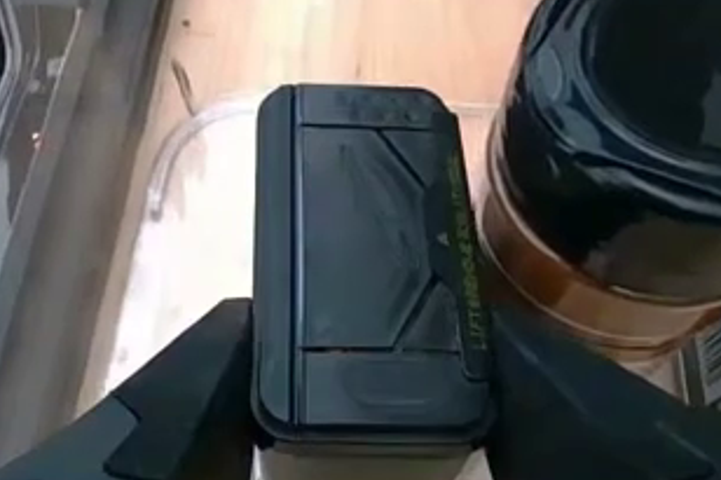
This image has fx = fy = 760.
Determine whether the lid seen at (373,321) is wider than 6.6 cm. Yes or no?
No.
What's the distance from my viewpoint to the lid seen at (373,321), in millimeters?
92 mm.
